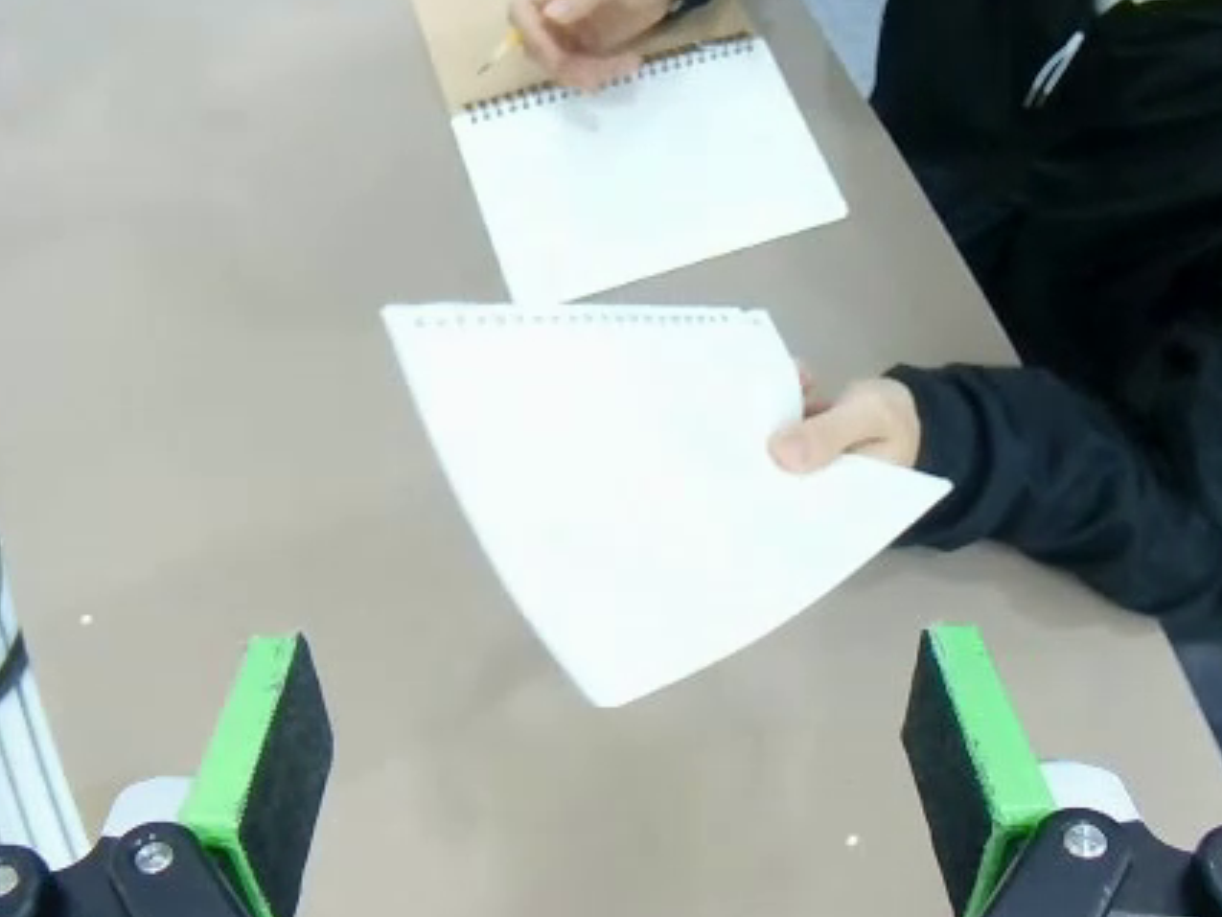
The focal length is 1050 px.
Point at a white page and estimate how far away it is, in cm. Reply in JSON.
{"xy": [680, 168], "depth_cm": 61.7}
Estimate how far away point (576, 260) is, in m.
0.59
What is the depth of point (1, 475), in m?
0.51
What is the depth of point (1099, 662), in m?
0.55
